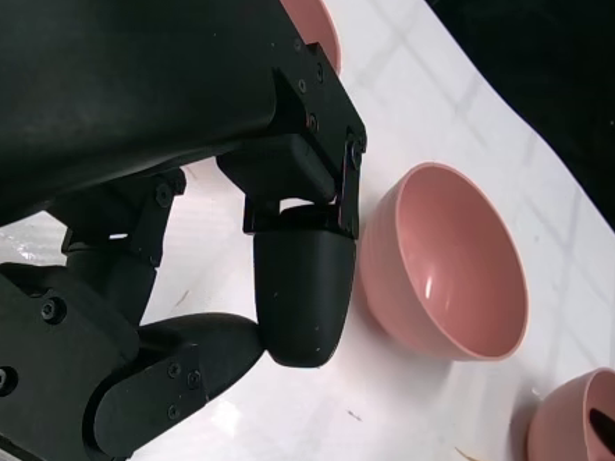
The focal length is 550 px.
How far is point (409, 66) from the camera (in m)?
0.462
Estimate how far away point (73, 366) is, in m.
0.092
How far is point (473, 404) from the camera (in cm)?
36.8
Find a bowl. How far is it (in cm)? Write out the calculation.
Location: (440, 268)
Edge pixels: (378, 205), (518, 346)
Size in the image = sqrt((518 - 378)^2 + (346 - 205)^2) = 199 px
Physical size ≈ 12.1 cm
Distance = focal length * physical size / size in the image = 550 * 12.1 / 199 = 33.4 cm
